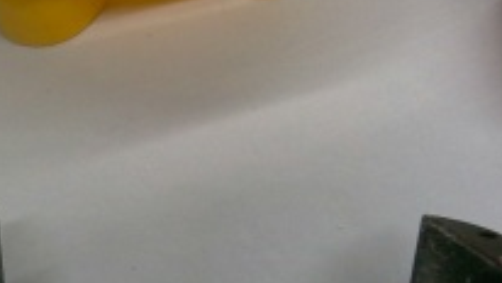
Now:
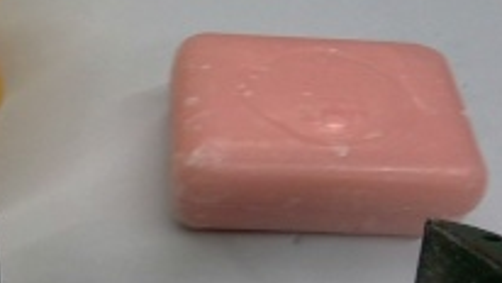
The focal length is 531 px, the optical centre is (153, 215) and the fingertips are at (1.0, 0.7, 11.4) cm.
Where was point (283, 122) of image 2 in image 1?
out of view
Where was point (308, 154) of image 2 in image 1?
out of view
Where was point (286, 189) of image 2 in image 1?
out of view
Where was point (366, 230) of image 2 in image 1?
out of view
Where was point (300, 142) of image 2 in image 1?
out of view
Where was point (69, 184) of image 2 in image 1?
[401, 67]
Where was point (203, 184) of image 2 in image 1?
out of view
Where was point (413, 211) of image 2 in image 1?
out of view
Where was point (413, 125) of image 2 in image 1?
out of view
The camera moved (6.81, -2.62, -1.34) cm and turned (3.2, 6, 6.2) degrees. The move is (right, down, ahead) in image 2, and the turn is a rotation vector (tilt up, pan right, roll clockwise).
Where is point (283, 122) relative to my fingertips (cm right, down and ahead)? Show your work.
Match in image 1: out of view, so can't triangulate
Estimated depth: about 12.9 cm
Right of the camera = (x - centre x) * depth / focal length = (283 - 153) * 12.9 / 531 = 3.2 cm
Down from the camera = (y - centre y) * depth / focal length = (122 - 215) * 12.9 / 531 = -2.3 cm
From the fingertips = (right, down, depth) - fingertips = (3.2, -2.3, 12.9) - (1.0, 0.7, 11.4) = (2.2, -3.0, 1.5) cm
Would closing now pinch that exact spot? no
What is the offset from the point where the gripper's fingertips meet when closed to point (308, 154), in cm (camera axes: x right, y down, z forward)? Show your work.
Match in image 1: out of view, so can't triangulate
Estimated depth: about 12.6 cm
Right of the camera = (x - centre x) * depth / focal length = (308 - 153) * 12.6 / 531 = 3.7 cm
Down from the camera = (y - centre y) * depth / focal length = (154 - 215) * 12.6 / 531 = -1.4 cm
From the fingertips = (right, down, depth) - fingertips = (3.7, -1.4, 12.6) - (1.0, 0.7, 11.4) = (2.7, -2.1, 1.2) cm
Would closing now pinch that exact spot? no
